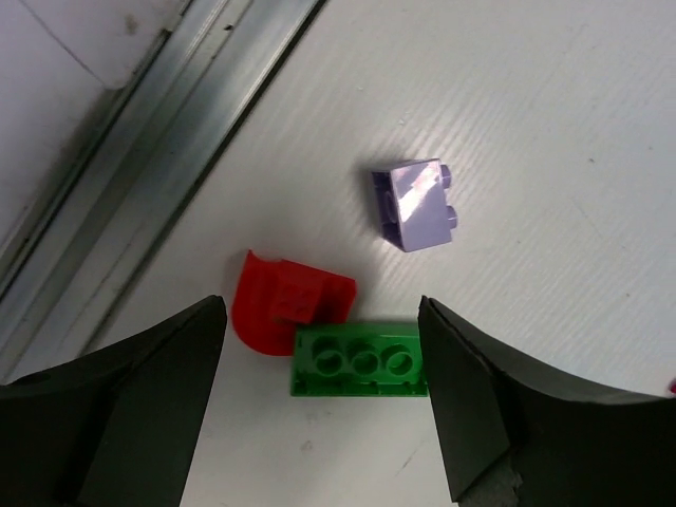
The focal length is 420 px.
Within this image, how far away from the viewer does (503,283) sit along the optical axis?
0.194 meters

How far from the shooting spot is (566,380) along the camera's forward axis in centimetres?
7.7

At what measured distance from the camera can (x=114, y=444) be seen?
77 mm

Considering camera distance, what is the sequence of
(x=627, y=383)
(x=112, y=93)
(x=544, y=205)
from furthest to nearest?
(x=627, y=383)
(x=544, y=205)
(x=112, y=93)

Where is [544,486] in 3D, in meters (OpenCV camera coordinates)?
(0.033, 0.036, 0.065)

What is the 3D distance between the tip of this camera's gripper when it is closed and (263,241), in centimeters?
4.4

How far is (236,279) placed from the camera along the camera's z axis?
6.96 inches

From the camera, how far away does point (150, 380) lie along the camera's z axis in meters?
0.091

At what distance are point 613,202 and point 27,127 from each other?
0.815 feet

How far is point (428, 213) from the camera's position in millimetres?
151

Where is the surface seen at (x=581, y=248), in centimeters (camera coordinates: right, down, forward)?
(11.6, -0.5, 19.6)

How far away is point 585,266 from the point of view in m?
0.198

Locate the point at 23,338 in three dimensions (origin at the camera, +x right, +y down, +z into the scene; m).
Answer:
(-0.132, 0.033, 0.172)

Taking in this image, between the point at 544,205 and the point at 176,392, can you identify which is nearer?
the point at 176,392

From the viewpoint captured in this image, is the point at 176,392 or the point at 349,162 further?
the point at 349,162

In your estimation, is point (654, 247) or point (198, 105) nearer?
point (198, 105)

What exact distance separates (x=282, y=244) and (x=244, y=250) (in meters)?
0.016

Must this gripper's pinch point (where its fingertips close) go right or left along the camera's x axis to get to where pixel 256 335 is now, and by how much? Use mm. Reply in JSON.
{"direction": "left", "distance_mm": 28}

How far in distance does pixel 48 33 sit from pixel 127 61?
2.7 cm

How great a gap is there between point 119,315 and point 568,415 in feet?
0.561

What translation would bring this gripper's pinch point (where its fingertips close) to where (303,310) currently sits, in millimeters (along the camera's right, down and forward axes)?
(-8, 4, 20)

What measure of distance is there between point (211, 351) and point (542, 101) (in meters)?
0.169

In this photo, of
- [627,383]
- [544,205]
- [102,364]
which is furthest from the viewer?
[627,383]

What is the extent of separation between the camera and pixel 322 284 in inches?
6.85

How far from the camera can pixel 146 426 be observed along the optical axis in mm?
90

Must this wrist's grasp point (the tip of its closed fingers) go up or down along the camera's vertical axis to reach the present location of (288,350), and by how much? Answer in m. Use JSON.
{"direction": "down", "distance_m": 0.023}

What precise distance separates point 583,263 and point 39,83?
0.790 feet
